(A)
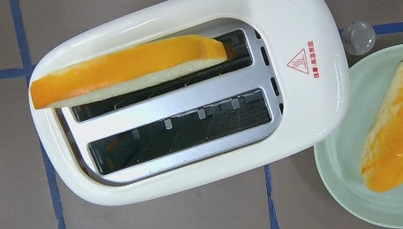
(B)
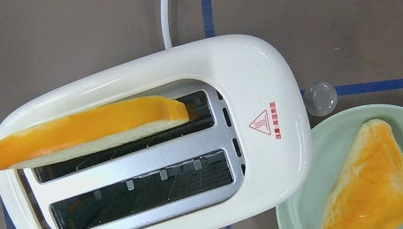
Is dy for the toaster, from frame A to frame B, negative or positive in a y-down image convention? Positive
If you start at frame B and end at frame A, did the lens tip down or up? Down
